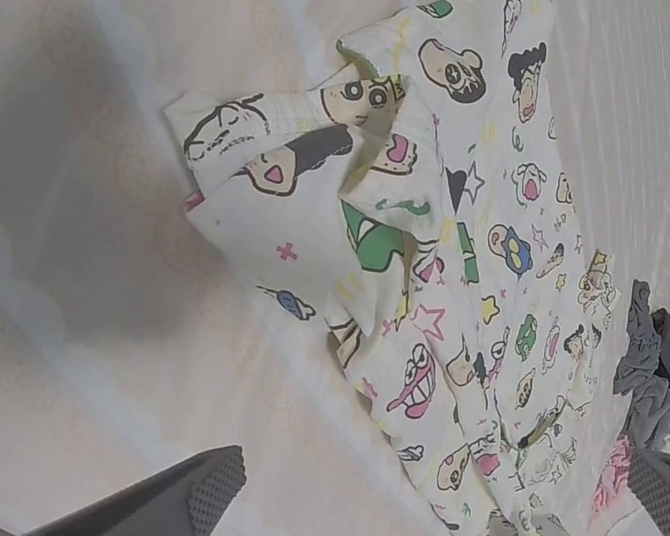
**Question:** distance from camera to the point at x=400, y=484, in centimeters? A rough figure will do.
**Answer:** Roughly 27 centimeters from the viewpoint.

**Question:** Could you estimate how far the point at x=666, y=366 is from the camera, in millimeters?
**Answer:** Looks like 806 millimeters.

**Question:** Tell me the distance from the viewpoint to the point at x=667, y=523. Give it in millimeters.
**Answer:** 62 millimeters from the camera.

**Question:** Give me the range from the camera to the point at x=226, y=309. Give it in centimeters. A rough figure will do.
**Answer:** The depth is 18 centimeters.

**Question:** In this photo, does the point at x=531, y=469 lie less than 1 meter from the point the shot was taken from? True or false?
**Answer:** True

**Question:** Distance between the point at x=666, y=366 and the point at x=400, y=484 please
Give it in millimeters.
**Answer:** Looks like 960 millimeters.

